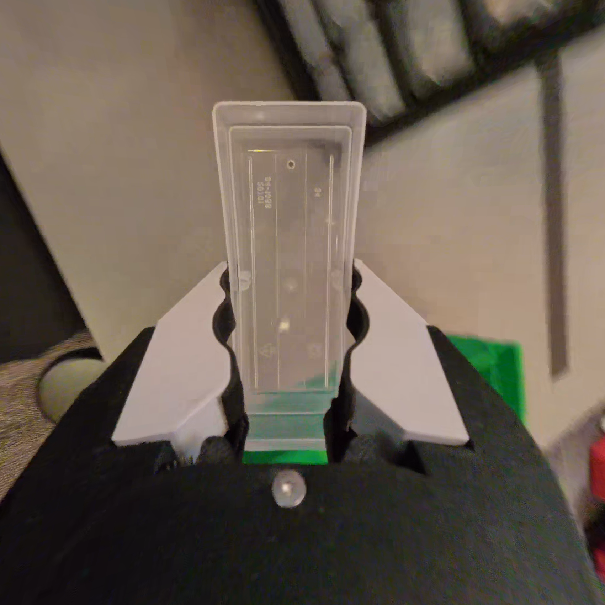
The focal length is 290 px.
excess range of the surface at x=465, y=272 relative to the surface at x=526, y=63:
261 millimetres
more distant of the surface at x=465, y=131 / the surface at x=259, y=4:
The surface at x=465, y=131
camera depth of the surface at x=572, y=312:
485 millimetres
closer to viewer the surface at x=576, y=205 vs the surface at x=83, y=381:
The surface at x=576, y=205
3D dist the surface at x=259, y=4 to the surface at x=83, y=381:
949 millimetres
